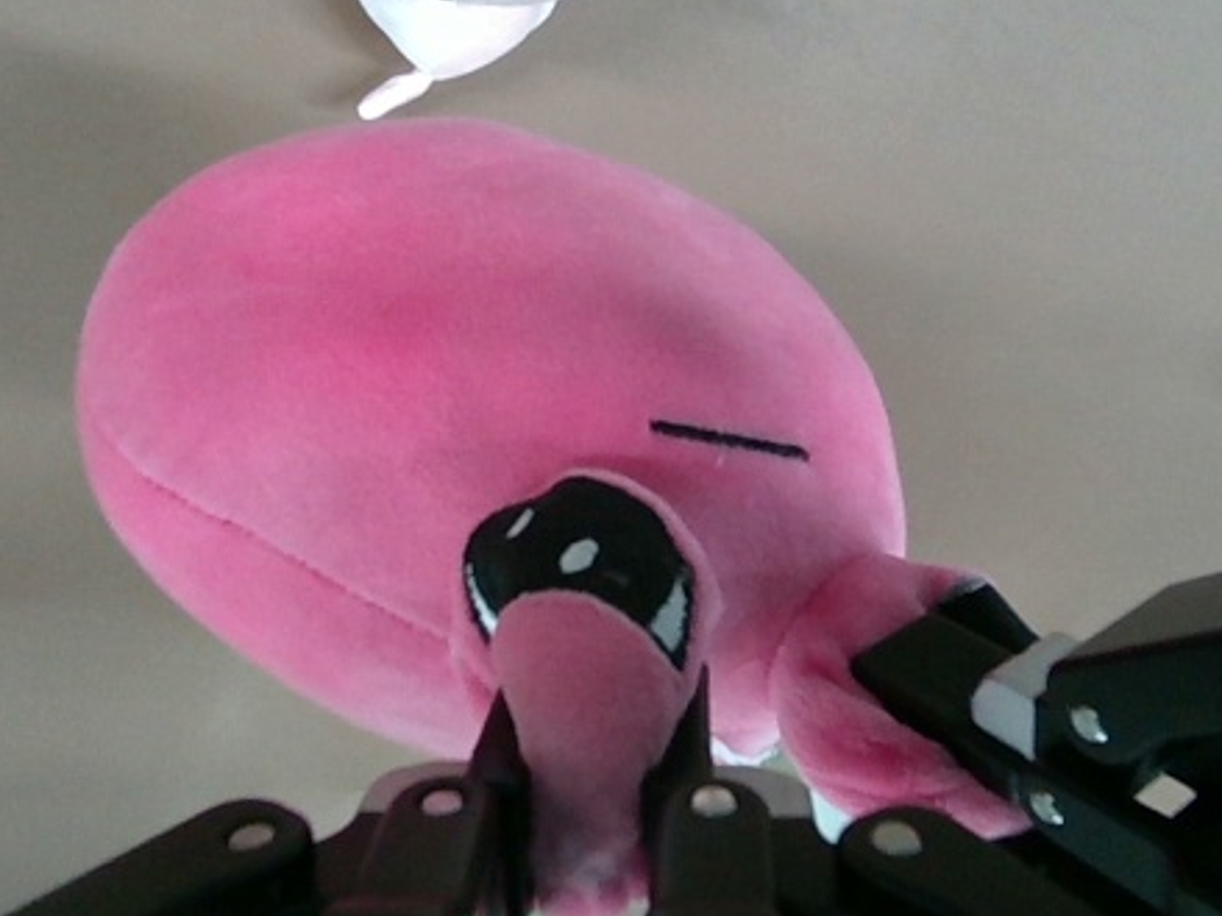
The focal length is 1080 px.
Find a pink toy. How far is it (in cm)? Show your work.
Location: (460, 413)
Endpoints: (399, 739), (789, 270)
Span in pixels = sqrt((789 - 399)^2 + (739 - 270)^2) = 610 px
Real span: about 12.0 cm
Distance from the camera = focal length * real span / span in pixels = 1080 * 12.0 / 610 = 21.2 cm
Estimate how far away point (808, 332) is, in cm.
22.5
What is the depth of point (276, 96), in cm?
46.2
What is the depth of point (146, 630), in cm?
54.2
